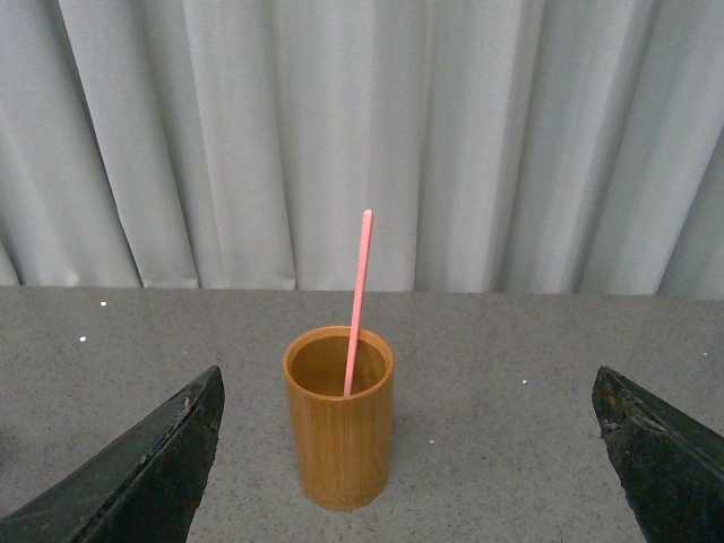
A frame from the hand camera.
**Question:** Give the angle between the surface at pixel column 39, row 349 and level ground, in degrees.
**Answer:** 0 deg.

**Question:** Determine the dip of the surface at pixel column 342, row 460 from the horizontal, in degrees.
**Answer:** 90 deg.

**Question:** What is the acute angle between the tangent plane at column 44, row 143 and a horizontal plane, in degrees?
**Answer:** 88 deg.

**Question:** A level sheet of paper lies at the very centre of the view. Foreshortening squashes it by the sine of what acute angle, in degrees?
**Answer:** 30 deg.

